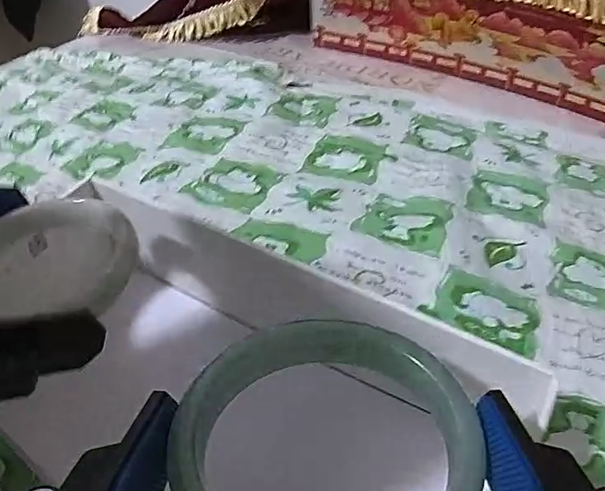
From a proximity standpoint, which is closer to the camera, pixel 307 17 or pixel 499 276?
pixel 499 276

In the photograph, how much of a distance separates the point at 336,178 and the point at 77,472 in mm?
213

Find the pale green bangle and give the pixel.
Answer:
(197, 475)

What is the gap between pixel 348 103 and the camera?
334 mm

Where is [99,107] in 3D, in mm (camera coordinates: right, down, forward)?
(-156, -107, 359)

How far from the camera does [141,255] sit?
0.21m

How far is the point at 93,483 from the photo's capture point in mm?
77

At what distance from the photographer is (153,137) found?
315mm

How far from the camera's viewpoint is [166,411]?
4.16 inches

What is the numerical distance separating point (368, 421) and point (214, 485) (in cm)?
5.4

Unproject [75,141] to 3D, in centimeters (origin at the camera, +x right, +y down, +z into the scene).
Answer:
(-15.5, -7.2, 31.7)

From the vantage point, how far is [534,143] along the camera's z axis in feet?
0.99

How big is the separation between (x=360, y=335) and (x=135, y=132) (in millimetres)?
254

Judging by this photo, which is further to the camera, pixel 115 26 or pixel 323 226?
pixel 115 26

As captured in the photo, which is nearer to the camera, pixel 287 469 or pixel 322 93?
pixel 287 469

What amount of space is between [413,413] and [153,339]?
10.0 centimetres

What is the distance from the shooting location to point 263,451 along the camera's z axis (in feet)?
0.49

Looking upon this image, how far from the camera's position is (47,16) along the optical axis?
3.233 ft
